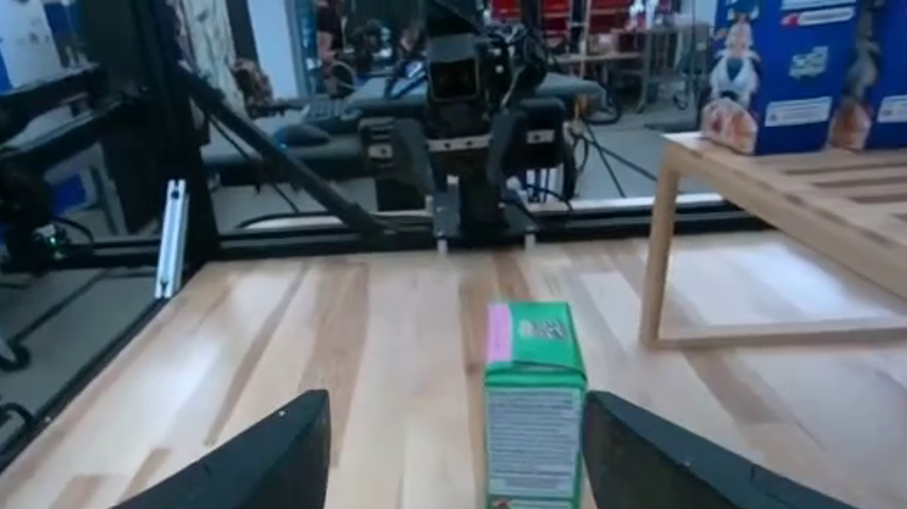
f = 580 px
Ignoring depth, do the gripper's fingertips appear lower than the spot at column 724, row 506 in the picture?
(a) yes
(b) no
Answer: b
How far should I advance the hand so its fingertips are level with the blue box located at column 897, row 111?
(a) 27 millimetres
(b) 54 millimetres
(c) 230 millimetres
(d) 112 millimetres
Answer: c
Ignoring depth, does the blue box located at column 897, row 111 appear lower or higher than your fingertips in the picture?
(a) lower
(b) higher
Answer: b
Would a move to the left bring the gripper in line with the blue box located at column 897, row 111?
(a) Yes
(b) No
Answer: b
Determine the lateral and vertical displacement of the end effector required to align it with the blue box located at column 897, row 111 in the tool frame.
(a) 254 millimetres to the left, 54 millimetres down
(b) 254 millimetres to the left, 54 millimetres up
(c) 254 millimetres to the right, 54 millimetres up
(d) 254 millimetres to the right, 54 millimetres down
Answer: c
